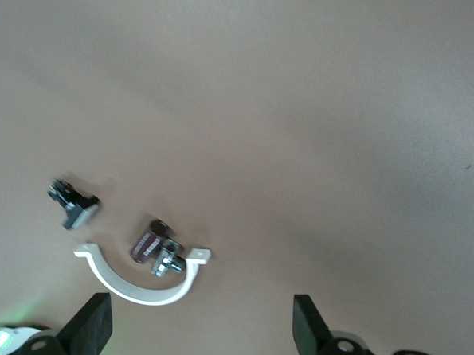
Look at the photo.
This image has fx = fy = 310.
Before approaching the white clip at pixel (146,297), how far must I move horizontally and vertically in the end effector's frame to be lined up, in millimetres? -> Left by 103 mm / down by 118 mm
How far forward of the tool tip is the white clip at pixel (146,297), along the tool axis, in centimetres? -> Approx. 28.8 cm
